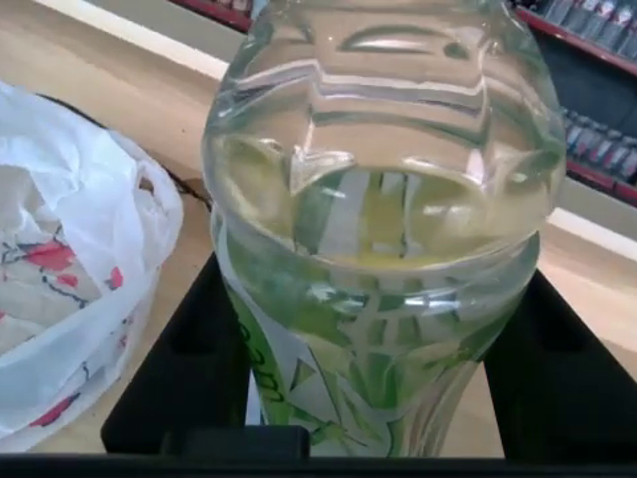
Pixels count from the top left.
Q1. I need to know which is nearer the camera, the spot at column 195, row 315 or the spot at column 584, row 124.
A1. the spot at column 195, row 315

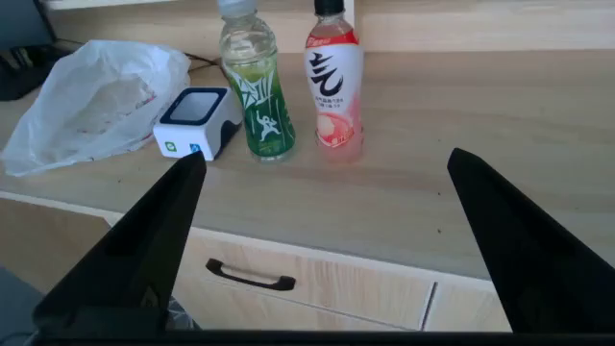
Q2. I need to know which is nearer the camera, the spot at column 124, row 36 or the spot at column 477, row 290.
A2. the spot at column 477, row 290

